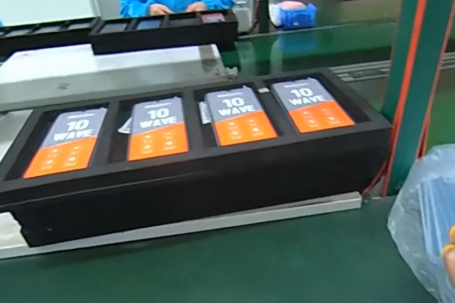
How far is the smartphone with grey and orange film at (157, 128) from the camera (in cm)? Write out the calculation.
Opposite edges: (158, 100), (158, 156)
Physical size ≈ 8.0 cm
Size in pixels = 156 − 100 = 56 px
Focal length ≈ 370 px
Distance = focal length × physical size ÷ size in pixels = 370 × 8.0 ÷ 56 = 52.9 cm
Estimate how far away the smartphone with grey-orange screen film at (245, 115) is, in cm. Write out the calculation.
Opposite edges: (213, 128), (268, 117)
Physical size ≈ 8.1 cm
Size in pixels = √((268 − 213)² + (128 − 117)²) = 56 px
Distance = focal length × physical size ÷ size in pixels = 370 × 8.1 ÷ 56 = 53.5 cm
